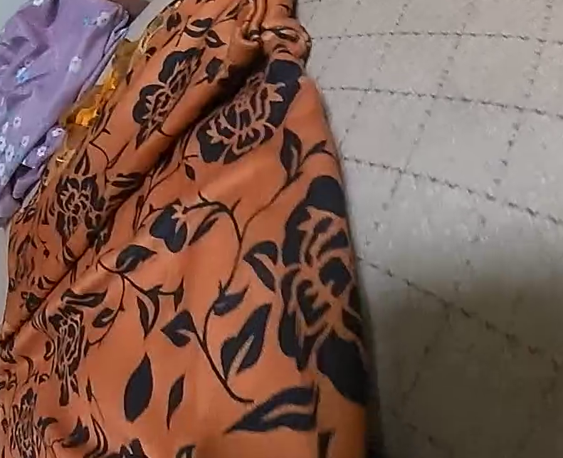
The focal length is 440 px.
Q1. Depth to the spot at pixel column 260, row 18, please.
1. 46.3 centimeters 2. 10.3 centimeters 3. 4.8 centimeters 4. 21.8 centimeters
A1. 4. 21.8 centimeters

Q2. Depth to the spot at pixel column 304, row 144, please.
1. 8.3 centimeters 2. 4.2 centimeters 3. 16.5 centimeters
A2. 3. 16.5 centimeters

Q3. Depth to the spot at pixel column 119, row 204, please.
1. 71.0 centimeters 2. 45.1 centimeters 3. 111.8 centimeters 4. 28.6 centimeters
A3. 4. 28.6 centimeters

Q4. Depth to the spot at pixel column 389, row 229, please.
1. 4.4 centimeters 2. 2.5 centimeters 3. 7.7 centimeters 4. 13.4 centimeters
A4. 4. 13.4 centimeters

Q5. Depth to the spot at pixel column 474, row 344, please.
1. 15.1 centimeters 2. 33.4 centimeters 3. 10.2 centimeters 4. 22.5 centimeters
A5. 3. 10.2 centimeters

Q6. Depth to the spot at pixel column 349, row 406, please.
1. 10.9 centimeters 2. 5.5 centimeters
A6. 1. 10.9 centimeters

